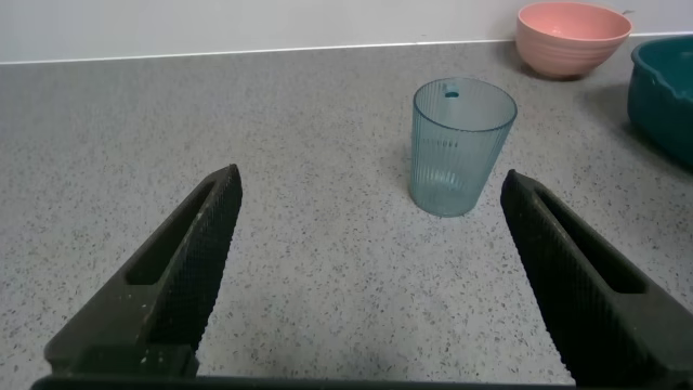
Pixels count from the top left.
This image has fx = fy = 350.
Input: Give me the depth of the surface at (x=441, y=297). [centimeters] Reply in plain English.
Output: The surface at (x=441, y=297) has a depth from the camera of 28.6 cm.
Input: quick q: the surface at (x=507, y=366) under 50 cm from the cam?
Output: yes
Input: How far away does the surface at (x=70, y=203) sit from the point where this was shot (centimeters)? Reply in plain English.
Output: From the viewpoint of this photo, the surface at (x=70, y=203) is 37.7 cm away.
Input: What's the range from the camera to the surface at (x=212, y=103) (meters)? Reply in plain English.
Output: The camera sees the surface at (x=212, y=103) at a depth of 0.514 m.
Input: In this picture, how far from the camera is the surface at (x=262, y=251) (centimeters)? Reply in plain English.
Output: Looking through the camera, the surface at (x=262, y=251) is about 32.4 cm away.
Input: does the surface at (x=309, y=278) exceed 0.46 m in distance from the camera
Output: no
